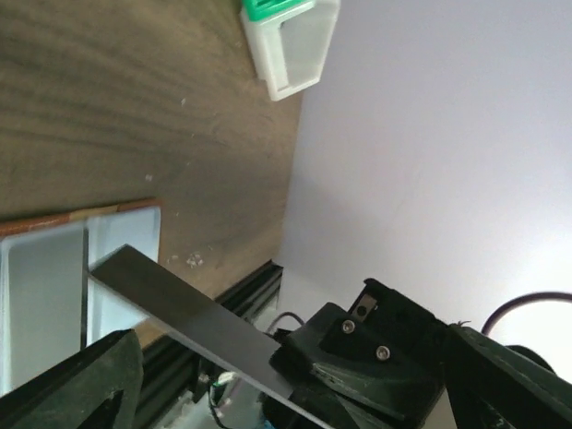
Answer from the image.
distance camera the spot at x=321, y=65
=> 475 mm.
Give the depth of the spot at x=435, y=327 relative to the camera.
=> 179 mm.
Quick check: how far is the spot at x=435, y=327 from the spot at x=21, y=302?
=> 214 mm.
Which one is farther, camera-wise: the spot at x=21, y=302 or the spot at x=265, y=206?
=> The spot at x=265, y=206.
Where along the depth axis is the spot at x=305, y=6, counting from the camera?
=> 369 mm.
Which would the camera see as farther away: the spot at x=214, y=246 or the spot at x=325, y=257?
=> The spot at x=325, y=257.
